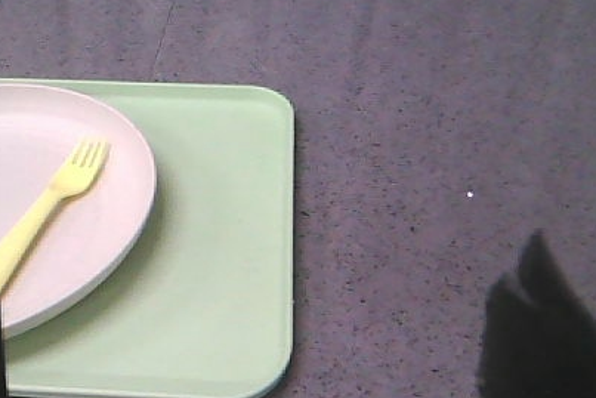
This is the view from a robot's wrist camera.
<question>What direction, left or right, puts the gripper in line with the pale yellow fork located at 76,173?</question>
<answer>The answer is left.</answer>
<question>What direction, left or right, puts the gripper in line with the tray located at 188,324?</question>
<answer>The answer is left.</answer>
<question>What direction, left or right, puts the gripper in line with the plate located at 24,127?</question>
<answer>The answer is left.</answer>
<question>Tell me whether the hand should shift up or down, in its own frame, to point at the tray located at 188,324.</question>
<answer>Move down.</answer>
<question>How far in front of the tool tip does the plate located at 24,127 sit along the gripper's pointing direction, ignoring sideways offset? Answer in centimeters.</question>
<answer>37.8cm more.</answer>
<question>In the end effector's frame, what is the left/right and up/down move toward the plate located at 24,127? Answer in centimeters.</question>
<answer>Shift 14.2cm left and 9.2cm down.</answer>
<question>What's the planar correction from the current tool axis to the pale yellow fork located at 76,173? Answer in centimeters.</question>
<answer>Move the gripper 9.8cm left and 10.7cm down.</answer>
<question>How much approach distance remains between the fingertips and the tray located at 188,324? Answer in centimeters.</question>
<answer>Roughly 22.6cm.</answer>
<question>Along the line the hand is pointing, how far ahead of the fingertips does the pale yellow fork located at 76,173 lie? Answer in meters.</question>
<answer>0.330m ahead.</answer>
